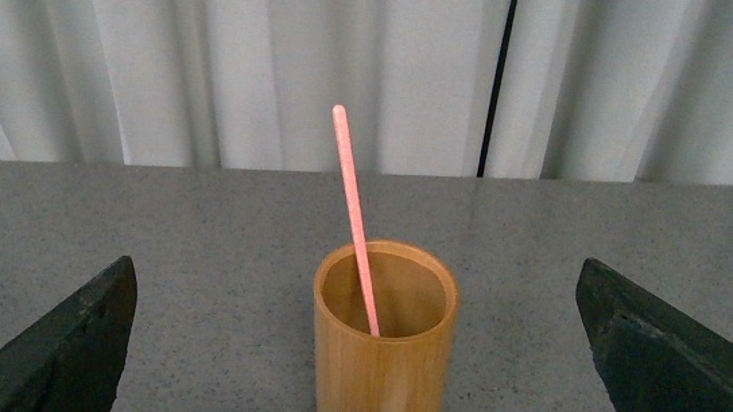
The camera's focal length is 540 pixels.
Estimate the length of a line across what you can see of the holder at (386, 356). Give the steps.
Actual size ≈ 7.6 cm
Opposite edges: (315, 354), (449, 354)
Size in the image = 449 - 315 = 134 px
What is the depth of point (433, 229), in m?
0.56
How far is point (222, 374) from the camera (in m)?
0.41
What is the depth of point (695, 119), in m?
0.62
